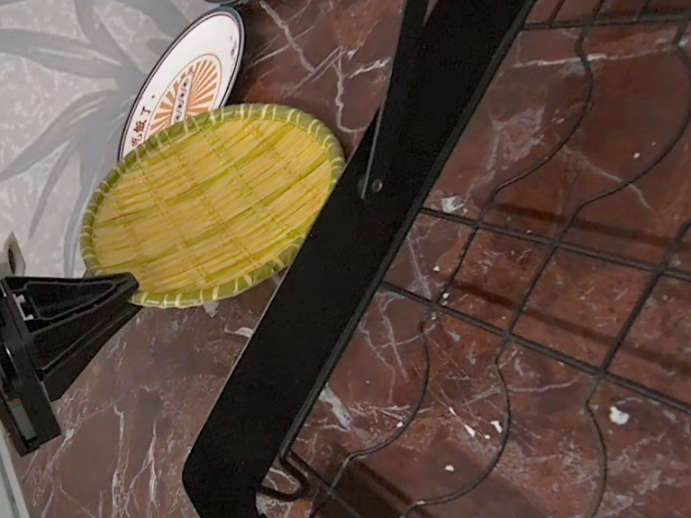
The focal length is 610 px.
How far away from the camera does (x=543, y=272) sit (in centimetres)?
29.7

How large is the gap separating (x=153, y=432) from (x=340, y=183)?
0.775 ft

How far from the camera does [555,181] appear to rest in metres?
0.313

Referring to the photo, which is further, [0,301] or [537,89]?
[537,89]

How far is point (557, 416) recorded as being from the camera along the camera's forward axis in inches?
10.58

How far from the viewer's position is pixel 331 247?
290mm

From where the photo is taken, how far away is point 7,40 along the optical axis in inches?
22.20

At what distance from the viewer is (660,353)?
259 millimetres

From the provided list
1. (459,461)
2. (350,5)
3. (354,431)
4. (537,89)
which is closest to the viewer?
(459,461)

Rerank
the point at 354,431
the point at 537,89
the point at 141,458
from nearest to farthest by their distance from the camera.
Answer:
the point at 354,431 → the point at 537,89 → the point at 141,458

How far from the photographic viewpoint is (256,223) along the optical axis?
0.402 m

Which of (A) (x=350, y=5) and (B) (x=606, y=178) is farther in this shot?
(A) (x=350, y=5)

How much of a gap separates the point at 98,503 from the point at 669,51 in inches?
16.28

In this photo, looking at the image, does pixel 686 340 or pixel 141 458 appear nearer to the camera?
pixel 686 340

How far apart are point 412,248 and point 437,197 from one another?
28mm

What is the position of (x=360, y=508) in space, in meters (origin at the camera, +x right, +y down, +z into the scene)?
(0.005, 0.111, 0.298)

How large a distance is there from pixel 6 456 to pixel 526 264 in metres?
0.517

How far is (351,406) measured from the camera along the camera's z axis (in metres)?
0.324

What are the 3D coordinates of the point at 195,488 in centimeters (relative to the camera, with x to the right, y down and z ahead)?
(-6.8, 9.8, 26.7)

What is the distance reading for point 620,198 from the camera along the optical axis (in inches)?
11.51

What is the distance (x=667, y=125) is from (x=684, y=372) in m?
0.096

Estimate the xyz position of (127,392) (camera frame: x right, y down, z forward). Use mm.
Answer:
(-173, 100, 455)

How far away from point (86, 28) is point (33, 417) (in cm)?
46.1
